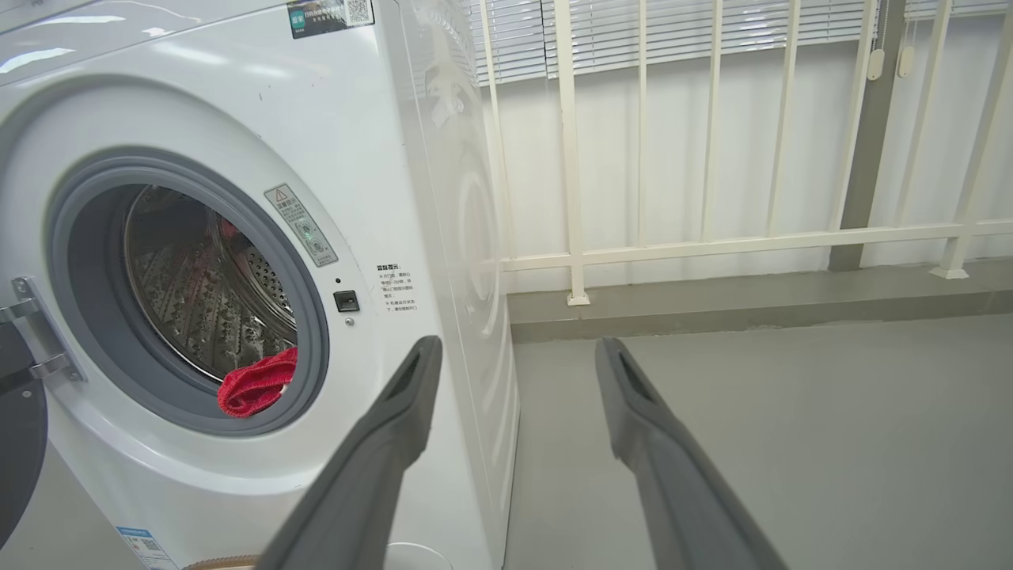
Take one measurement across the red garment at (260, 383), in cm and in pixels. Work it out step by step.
True size: about 5.4 cm
Edge pixels: (253, 364), (270, 406)
Size in the image = sqrt((270 - 253)^2 + (406 - 364)^2) = 45 px
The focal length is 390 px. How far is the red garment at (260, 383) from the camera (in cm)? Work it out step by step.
Depth = focal length * true size / size in the image = 390 * 5.4 / 45 = 46.8 cm
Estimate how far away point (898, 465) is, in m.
0.590
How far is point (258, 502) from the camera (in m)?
0.468
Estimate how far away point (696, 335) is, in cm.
104.9
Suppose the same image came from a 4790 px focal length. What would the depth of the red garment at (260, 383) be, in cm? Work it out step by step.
Depth = focal length * true size / size in the image = 4790 * 5.4 / 45 = 574.8 cm
